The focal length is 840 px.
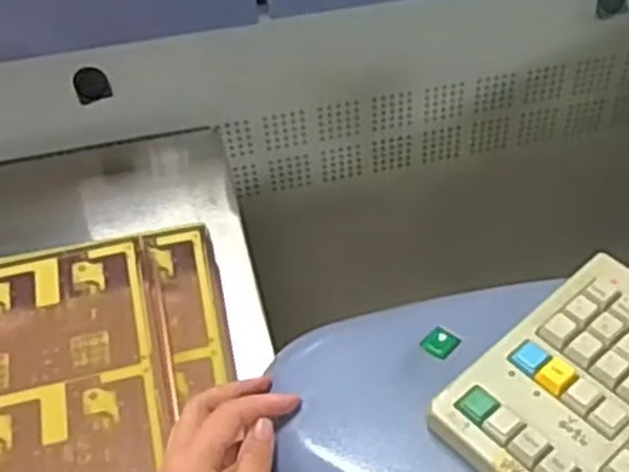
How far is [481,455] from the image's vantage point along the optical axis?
45.1 centimetres

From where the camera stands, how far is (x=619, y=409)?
45.0 cm

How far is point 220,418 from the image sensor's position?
0.479 metres

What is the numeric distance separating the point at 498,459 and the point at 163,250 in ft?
1.161

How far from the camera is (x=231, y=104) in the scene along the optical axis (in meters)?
0.884

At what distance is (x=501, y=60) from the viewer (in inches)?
36.05

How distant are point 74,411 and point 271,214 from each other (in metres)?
0.538

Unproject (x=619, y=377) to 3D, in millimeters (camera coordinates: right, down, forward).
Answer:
(173, 80, 462)

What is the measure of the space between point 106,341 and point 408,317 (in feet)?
0.730

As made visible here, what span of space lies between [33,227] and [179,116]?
0.191 m

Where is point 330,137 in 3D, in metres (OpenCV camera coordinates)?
(0.019, -0.106, 0.939)

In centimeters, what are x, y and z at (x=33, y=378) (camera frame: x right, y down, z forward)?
(-19.3, 10.0, 59.5)

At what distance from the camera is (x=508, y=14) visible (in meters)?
0.878

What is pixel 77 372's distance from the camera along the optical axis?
598 millimetres

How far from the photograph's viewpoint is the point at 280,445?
19.45 inches

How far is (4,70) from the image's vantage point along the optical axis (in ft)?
2.630

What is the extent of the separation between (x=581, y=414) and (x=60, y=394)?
0.347m
